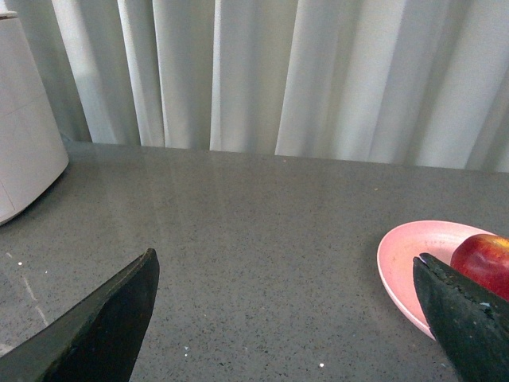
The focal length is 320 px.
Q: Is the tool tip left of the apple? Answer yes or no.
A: yes
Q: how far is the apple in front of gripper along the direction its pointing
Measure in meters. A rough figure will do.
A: Approx. 0.20 metres.
